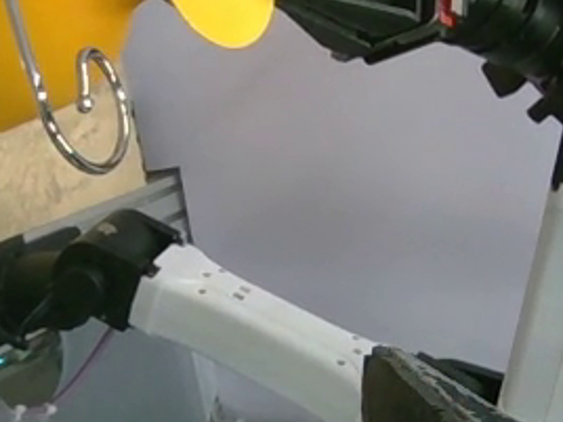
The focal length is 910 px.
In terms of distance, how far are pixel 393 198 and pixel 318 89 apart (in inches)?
5.09

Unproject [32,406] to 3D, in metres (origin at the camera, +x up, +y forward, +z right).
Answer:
(-0.164, 0.734, -0.209)

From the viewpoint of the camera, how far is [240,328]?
24.96 inches

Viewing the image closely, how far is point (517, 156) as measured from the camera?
84.3cm

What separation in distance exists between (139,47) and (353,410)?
0.506 metres

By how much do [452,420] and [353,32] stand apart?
0.336 m

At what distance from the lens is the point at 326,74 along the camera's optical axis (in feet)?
2.939

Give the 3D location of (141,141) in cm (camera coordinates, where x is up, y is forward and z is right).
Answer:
(7.7, 99.4, -15.8)

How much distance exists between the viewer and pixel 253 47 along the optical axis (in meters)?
0.915

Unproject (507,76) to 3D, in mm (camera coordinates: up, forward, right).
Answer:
(74, 516, 121)

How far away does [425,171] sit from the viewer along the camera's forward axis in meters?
0.878

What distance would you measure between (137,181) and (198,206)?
90mm

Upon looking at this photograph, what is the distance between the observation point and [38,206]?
774mm

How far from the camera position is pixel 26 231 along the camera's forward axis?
0.756 m

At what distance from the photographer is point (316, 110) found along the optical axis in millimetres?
908

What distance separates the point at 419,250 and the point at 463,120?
0.434ft

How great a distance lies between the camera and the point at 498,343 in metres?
0.887
